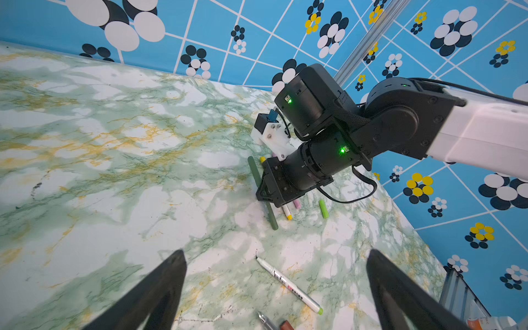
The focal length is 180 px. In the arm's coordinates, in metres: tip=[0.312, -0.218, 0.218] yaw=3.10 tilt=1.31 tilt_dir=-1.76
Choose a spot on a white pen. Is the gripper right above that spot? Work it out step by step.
White pen: at (268, 267)
Going straight down, the gripper lands at: (189, 317)
Gap right in the image ≈ 0.098 m
Gap up in the image ≈ 0.059 m
Image right, in the arm's axes = (cos(yaw), sin(yaw)) = (cos(3.10), sin(3.10)) = (-0.999, 0.042)
Image up, in the arm's axes = (-sin(yaw), cos(yaw)) = (-0.042, -0.999)
Move = gap right × image right + gap up × image up = 0.098 × (-0.999, 0.042) + 0.059 × (-0.042, -0.999) = (-0.100, -0.055) m
Goal = tip + move = (0.312, -0.218) + (-0.100, -0.055) = (0.212, -0.273) m
Distance to move = √((-0.100)² + (-0.055)²) = 0.114 m
Lined up (within 0.02 m)? 0.114 ≥ 0.02, so no
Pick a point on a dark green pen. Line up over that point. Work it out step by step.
Dark green pen: at (252, 163)
Going straight down, the gripper lands at: (189, 317)
Gap right in the image ≈ 0.045 m
Gap up in the image ≈ 0.222 m
Image right, in the arm's axes = (cos(yaw), sin(yaw)) = (cos(3.10), sin(3.10)) = (-0.999, 0.042)
Image up, in the arm's axes = (-sin(yaw), cos(yaw)) = (-0.042, -0.999)
Move = gap right × image right + gap up × image up = 0.045 × (-0.999, 0.042) + 0.222 × (-0.042, -0.999) = (-0.054, -0.220) m
Goal = tip + move = (0.312, -0.218) + (-0.054, -0.220) = (0.258, -0.438) m
Distance to move = √((-0.054)² + (-0.220)²) = 0.227 m
Lined up to begin with (within 0.02 m)? 0.227 ≥ 0.02, so no
